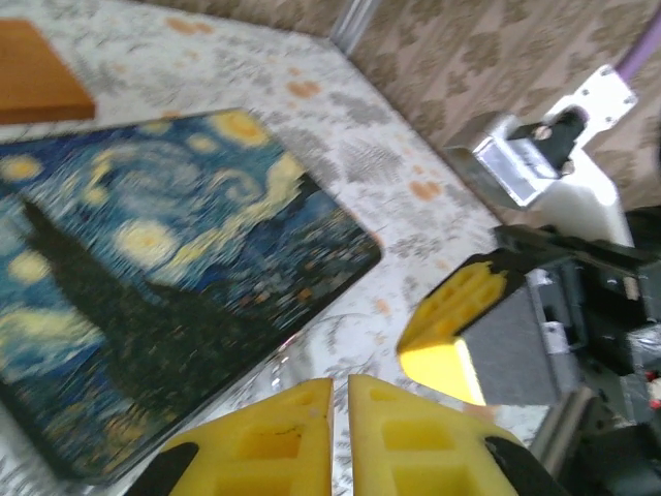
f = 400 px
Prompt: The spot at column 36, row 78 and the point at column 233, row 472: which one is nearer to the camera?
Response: the point at column 233, row 472

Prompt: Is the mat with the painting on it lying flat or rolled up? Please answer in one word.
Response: Flat

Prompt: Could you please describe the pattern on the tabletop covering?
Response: It has a grey and orange leafy, floral pattern on a whitish background.

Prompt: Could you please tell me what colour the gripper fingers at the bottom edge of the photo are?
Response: The gripper fingers at the bottom edge are yellow.

